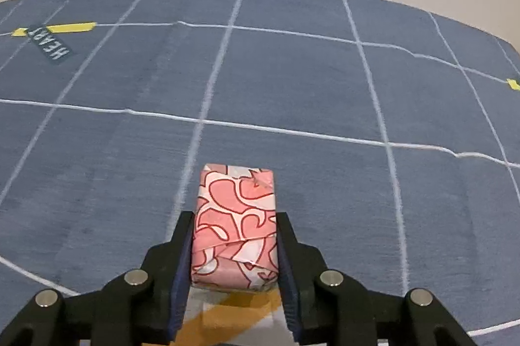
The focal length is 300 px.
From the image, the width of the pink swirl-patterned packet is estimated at 2.9 centimeters.
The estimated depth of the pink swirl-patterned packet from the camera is 10.5 centimeters.
